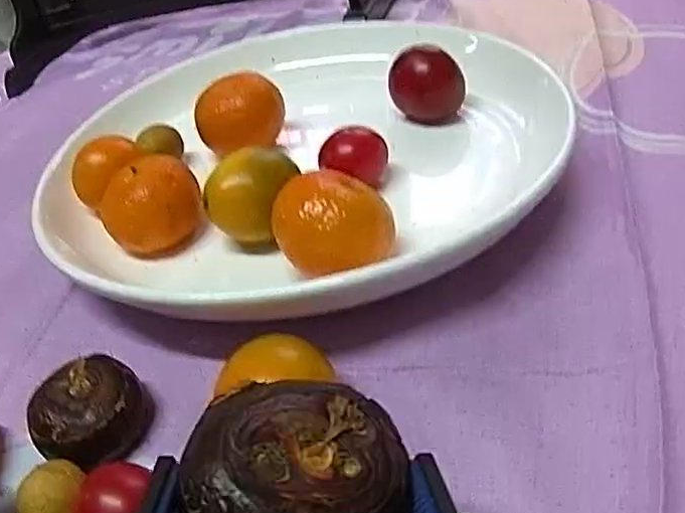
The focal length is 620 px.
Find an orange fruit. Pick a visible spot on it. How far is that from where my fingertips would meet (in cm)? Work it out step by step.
Where the fingertips would meet: at (305, 486), depth ≈ 12.9 cm
Orange fruit: at (148, 205), depth ≈ 24.5 cm
Ahead = object depth − fingertip depth = 24.5 − 12.9 = 11.6 cm
Right of the fingertips ≈ -6.3 cm
Down from the fingertips ≈ -8.2 cm
Distance = √(ahead² + right² + down²) = √(11.6² + (-6.3)² + (-8.2)²) = 15.5 cm
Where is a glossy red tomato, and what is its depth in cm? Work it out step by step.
Location: (355, 151)
Edges: (326, 141), (387, 163)
Apparent size = √((387 − 326)² + (163 − 141)²) = 65 px
Actual size ≈ 2.7 cm
Depth = focal length × actual size ÷ apparent size = 620 × 2.7 ÷ 65 = 25.8 cm
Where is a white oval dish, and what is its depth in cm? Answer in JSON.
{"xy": [461, 183], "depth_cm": 25.8}
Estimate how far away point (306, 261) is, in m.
0.211
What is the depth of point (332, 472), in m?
0.105
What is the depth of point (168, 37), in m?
0.492
